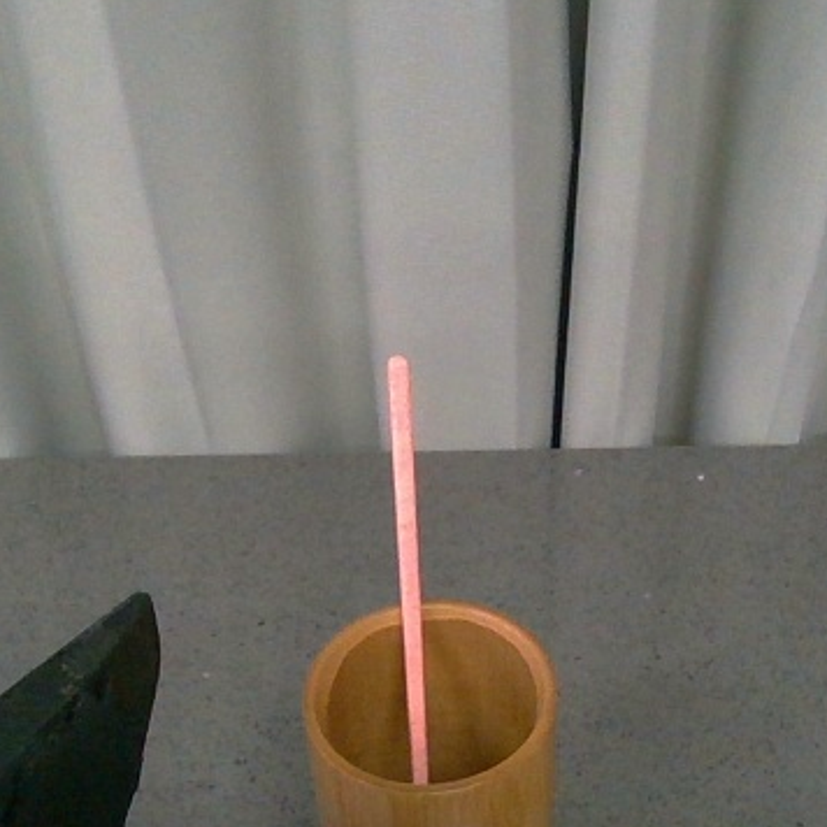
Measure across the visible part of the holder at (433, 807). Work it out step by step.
True span ≈ 7.3 cm
Edges: (314, 780), (554, 780)
Span in pixels = 554 − 314 = 240 px
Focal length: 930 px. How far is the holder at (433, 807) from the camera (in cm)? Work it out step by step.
Distance from the camera = focal length × true span ÷ span in pixels = 930 × 7.3 ÷ 240 = 28.3 cm
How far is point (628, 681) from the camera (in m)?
0.463
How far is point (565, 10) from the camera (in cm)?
52.8
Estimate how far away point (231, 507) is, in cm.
59.9
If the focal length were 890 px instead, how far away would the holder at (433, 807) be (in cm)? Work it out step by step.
Distance from the camera = focal length × true span ÷ span in pixels = 890 × 7.3 ÷ 240 = 27.1 cm
